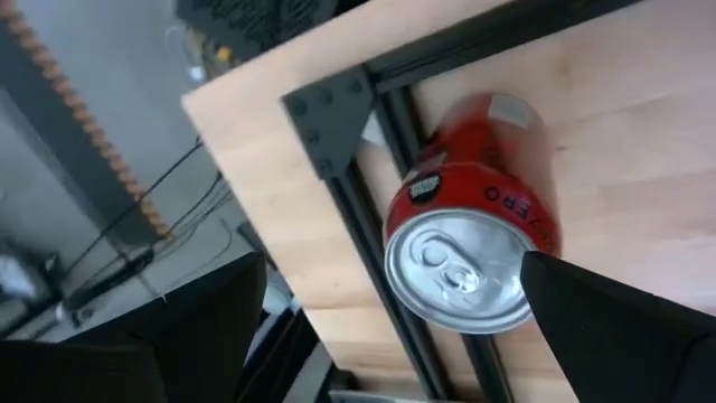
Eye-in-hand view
How far would I have to move to get from the surface at (392, 322) to the black frame rail at (356, 213) in a straight line? Reply in plain English.
=> Around 4.7 in, point to point.
Please determine how far apart the surface at (357, 244) and the surface at (375, 68) are. Reply in plain English.
=> About 6.0 in apart.
Report the depth value at the black frame rail at (356, 213). Reply in plain English.
=> Roughly 12.6 in from the viewpoint.
For this image, determine the depth of the surface at (91, 57). Reply in plain English.
=> Estimated at 49.3 in.
